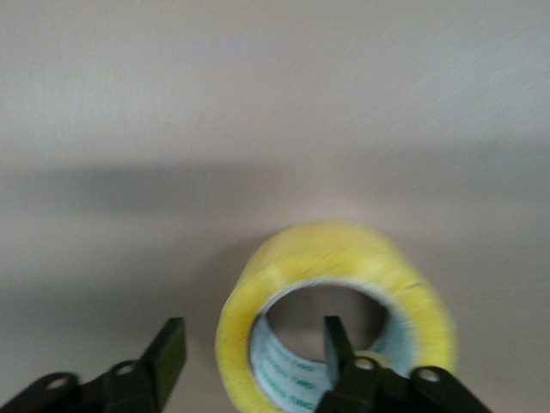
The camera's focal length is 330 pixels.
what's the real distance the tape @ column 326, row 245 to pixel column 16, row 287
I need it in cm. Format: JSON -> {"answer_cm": 21.4}
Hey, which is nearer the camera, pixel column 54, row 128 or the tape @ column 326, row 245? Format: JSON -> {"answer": "tape @ column 326, row 245"}
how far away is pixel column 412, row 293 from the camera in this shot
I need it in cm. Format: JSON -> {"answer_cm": 14.1}
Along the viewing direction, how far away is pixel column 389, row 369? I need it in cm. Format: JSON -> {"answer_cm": 11.5}
